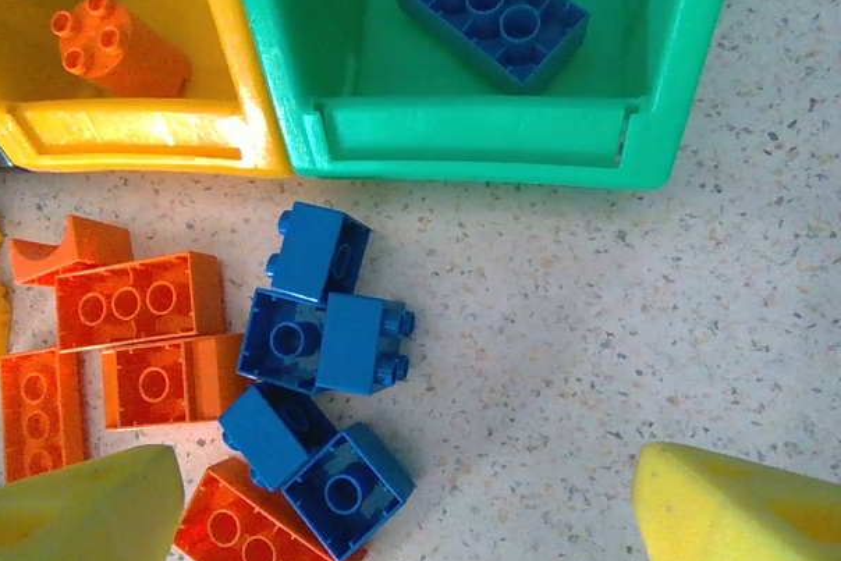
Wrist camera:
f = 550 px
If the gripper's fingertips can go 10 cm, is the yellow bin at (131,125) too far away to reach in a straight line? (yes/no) Yes
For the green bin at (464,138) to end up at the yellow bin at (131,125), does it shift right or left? Left
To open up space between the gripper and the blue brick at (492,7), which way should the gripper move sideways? Left
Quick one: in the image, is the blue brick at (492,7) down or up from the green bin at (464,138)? Up
